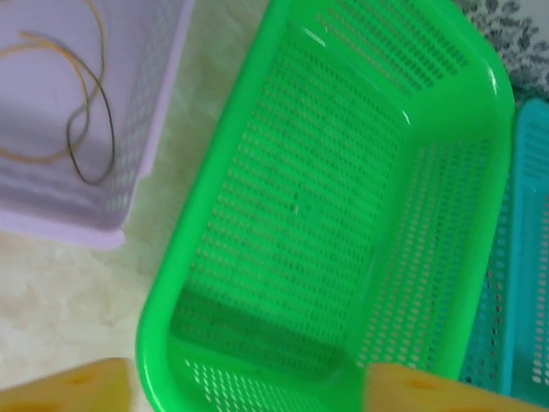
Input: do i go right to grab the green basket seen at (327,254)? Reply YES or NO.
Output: YES
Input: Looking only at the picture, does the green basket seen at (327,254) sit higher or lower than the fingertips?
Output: higher
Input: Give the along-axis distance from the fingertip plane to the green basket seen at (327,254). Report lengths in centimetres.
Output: 27.2 cm
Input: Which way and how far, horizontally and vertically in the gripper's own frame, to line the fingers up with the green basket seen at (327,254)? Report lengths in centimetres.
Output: right: 7.3 cm, down: 11.9 cm
